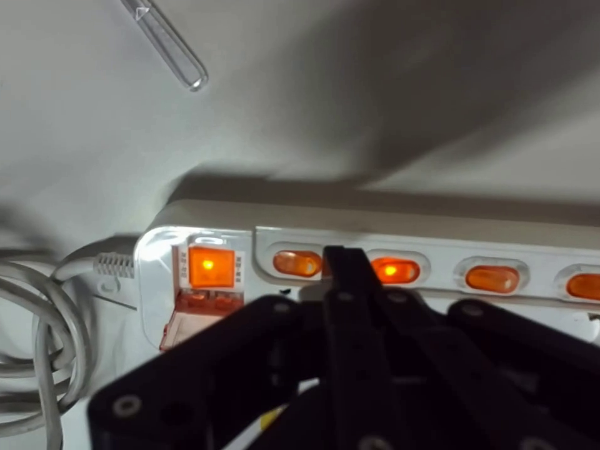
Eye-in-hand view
Operator: Give me the depth of the square lit switch near (212, 268). Give it in mm. Just the number.
Robot: 208
Operator: How far is the square lit switch near (212, 268) to the surface at (254, 264), in mm? Just the number.
Robot: 20
Operator: Which lies at a shorter distance from the camera: the surface at (266, 359) or the surface at (378, 244)?
Robot: surface at (266, 359)
